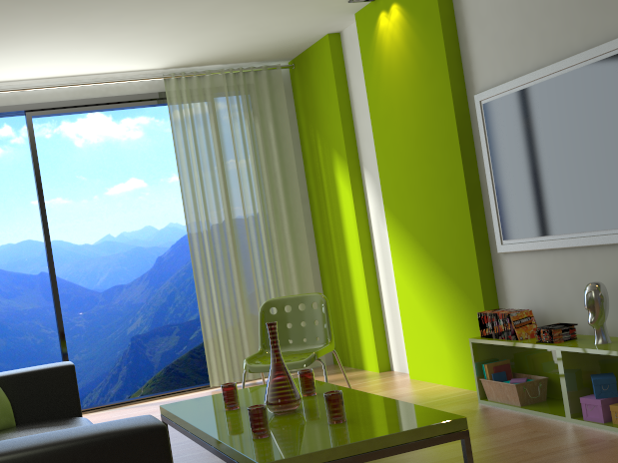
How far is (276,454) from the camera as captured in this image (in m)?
3.08

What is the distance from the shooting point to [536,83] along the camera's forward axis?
4734 mm

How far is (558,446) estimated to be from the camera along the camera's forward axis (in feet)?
13.1

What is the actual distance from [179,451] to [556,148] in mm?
2637

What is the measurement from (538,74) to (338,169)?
2.51m

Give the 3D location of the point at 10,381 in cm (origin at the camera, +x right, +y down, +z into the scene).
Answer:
(-154, 78, 448)

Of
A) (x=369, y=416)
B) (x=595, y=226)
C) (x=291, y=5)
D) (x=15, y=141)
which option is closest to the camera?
(x=369, y=416)

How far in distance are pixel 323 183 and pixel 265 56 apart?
1.15 m

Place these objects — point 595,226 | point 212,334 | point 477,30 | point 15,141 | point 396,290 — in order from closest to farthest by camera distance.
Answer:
1. point 595,226
2. point 477,30
3. point 396,290
4. point 212,334
5. point 15,141

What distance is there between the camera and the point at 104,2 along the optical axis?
5.14m

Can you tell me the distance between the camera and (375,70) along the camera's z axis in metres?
6.20

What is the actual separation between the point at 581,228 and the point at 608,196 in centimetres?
26

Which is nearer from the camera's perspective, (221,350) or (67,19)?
(67,19)

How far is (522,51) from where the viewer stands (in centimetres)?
485

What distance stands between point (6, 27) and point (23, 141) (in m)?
7.85

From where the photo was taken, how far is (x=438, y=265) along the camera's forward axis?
5.76m

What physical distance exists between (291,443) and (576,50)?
2483 millimetres

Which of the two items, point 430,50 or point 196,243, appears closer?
point 430,50

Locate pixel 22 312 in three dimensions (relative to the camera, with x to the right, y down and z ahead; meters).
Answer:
(-4.16, 1.18, 12.61)

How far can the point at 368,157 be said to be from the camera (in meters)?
6.72

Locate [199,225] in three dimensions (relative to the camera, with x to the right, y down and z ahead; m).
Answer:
(-0.90, -0.05, 7.18)

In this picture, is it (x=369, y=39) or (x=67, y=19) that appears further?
(x=369, y=39)

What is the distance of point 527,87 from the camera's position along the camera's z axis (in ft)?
15.7
